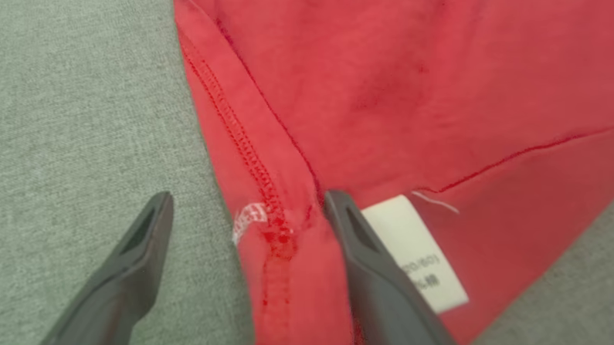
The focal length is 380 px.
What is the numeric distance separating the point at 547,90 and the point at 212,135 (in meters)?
0.14

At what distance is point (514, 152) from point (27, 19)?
240 mm

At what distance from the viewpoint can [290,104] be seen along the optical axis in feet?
0.48

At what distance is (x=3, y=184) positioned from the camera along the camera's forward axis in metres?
0.12

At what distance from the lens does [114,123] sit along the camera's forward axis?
5.46 inches

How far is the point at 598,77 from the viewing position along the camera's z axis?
0.18 metres

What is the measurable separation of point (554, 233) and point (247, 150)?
10.9cm

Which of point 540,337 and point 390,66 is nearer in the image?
point 540,337

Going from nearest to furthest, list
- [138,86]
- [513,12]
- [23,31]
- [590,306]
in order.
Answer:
1. [590,306]
2. [138,86]
3. [23,31]
4. [513,12]

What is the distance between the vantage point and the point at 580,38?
19.7 centimetres

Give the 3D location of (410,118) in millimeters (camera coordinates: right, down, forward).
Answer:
(41, -21, 161)

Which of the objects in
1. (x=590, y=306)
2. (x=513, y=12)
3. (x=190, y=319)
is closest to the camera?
(x=190, y=319)

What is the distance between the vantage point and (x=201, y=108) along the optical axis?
0.14 metres

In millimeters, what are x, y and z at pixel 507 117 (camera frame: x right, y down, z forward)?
(79, -22, 165)

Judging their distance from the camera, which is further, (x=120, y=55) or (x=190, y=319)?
(x=120, y=55)

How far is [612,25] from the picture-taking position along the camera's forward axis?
0.20 meters

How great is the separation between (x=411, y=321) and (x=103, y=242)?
92mm

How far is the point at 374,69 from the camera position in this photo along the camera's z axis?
16.0 cm

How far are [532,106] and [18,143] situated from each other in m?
0.21

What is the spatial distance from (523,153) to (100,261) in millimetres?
155

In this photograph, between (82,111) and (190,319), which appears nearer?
(190,319)

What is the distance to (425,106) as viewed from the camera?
16.7cm

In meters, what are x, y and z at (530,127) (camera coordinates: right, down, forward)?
(0.087, -0.017, 0.162)
